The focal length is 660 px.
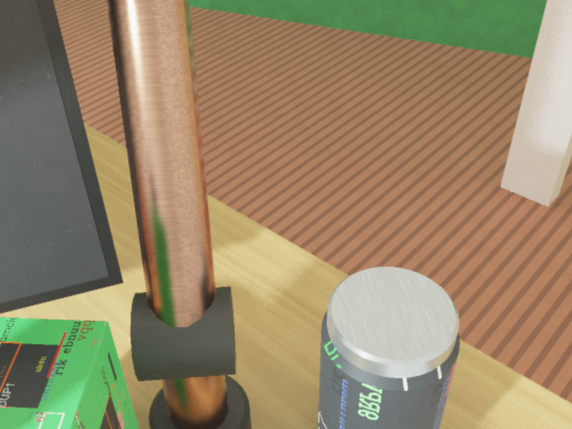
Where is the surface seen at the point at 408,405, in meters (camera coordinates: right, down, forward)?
(0.069, 0.108, 0.375)

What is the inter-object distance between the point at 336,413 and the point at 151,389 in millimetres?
175

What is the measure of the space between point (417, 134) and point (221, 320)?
184.6 cm

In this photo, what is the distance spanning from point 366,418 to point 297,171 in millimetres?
1630

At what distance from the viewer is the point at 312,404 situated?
0.50m

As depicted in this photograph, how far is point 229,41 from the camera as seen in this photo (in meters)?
2.68

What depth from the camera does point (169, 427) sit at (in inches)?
17.63

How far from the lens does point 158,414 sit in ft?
1.49

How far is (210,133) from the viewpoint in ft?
7.11

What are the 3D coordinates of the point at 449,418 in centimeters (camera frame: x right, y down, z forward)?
(12.1, 15.1, 49.2)

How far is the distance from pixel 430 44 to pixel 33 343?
8.288ft

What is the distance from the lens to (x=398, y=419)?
0.38 meters

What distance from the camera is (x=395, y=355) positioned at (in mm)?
358

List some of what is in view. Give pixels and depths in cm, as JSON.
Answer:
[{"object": "jar", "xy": [384, 377], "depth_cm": 36.6}]

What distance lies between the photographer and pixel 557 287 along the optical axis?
1.63 metres
